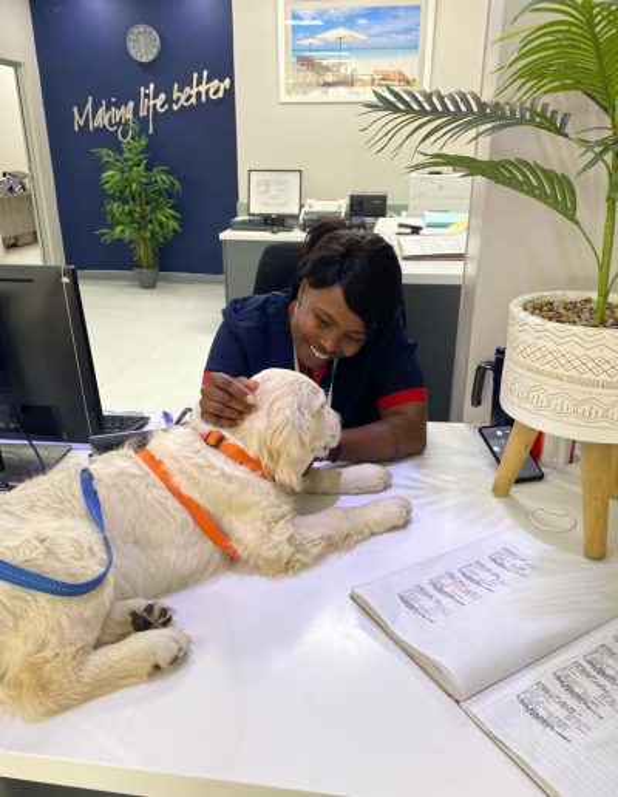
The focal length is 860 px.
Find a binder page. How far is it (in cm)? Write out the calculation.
Position in the image: (431, 246)
Opposite edges: (399, 246), (464, 246)
Apparent size = 464 - 399 = 65 px
Real size ≈ 27.0 cm
Distance from the camera = focal length * real size / apparent size = 860 * 27.0 / 65 = 357.2 cm
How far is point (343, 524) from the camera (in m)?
2.229
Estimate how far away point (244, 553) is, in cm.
217.3
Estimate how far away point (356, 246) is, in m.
2.423
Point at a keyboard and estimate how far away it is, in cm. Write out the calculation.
Position in the image: (122, 423)
Opposite edges: (102, 425), (149, 419)
Apparent size = sqrt((149 - 102)^2 + (425 - 419)^2) = 47 px
Real size ≈ 14.2 cm
Distance from the camera = focal length * real size / apparent size = 860 * 14.2 / 47 = 259.8 cm
